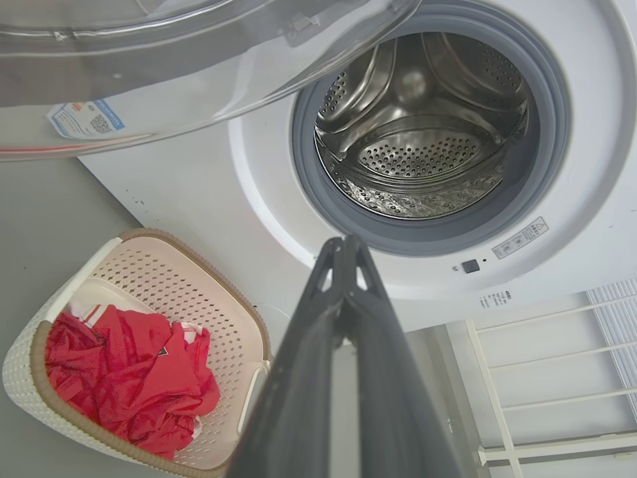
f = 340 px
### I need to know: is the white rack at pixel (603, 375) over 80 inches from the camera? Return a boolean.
False

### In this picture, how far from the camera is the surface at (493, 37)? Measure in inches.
13.3 inches

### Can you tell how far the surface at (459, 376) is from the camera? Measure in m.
1.704 metres

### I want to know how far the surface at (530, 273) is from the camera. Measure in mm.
480 millimetres

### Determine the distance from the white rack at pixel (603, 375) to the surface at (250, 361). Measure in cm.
153.5 centimetres

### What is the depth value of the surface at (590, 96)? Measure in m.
0.341 metres

